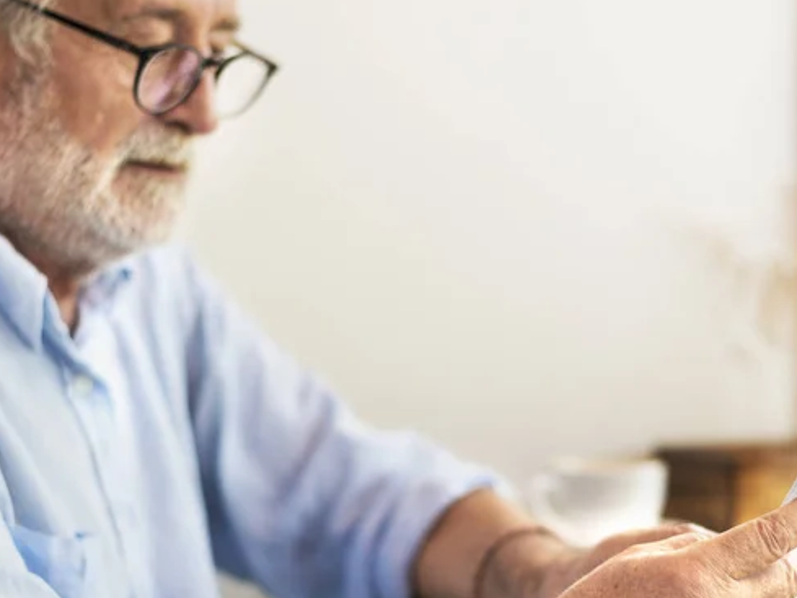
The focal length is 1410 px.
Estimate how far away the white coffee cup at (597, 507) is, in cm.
152.3
